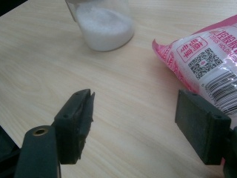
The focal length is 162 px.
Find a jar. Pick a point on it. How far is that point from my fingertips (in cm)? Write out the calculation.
Where the fingertips would meet: pixel (131, 98), depth ~ 11.2 cm
Jar: pixel (105, 25), depth ~ 21.2 cm
Ahead = object depth - fingertip depth = 21.2 - 11.2 = 10.0 cm
Right of the fingertips ~ -2.6 cm
Down from the fingertips ~ -9.0 cm
Straight-line distance = sqrt(ahead**2 + right**2 + down**2) = sqrt(10.0**2 + (-2.6)**2 + (-9.0)**2) = 13.7 cm
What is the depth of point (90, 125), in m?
0.085
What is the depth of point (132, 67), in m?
0.208
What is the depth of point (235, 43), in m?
0.118
